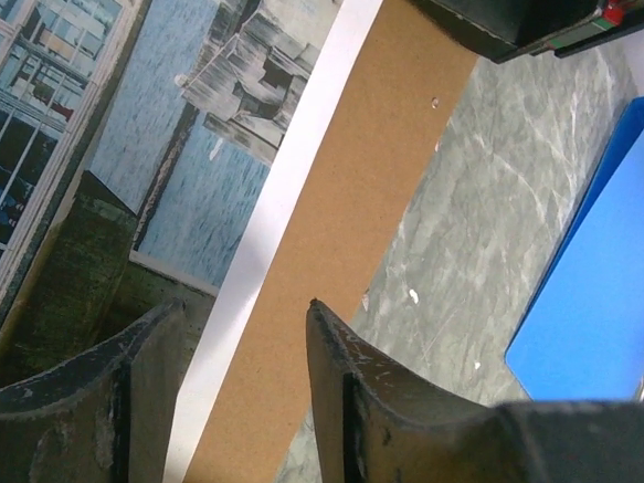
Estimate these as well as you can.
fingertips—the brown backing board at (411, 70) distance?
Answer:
134 mm
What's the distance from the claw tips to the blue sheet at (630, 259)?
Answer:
321 mm
